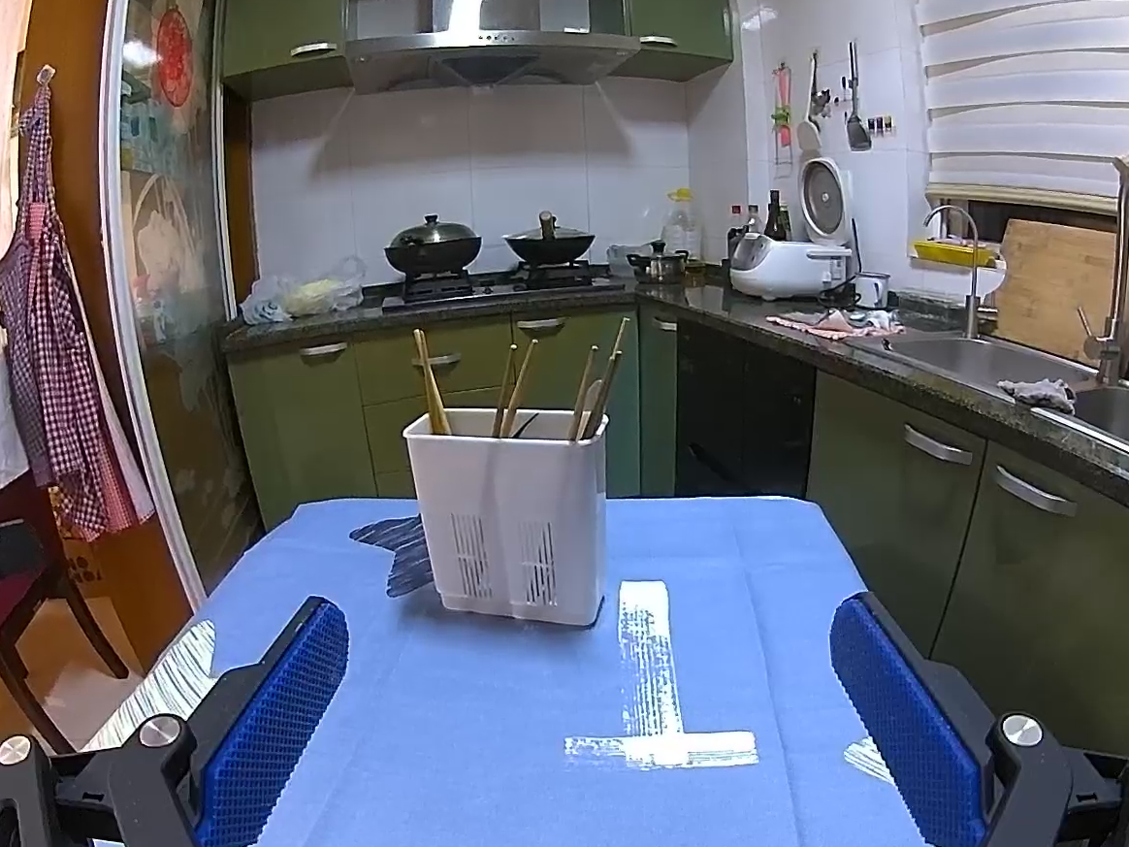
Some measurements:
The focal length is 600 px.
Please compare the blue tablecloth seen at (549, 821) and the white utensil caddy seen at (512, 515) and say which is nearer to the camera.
the blue tablecloth
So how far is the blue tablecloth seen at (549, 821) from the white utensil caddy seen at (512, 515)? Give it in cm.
Looks like 22 cm.
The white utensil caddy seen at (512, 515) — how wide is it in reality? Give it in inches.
Best guess: 6 in.
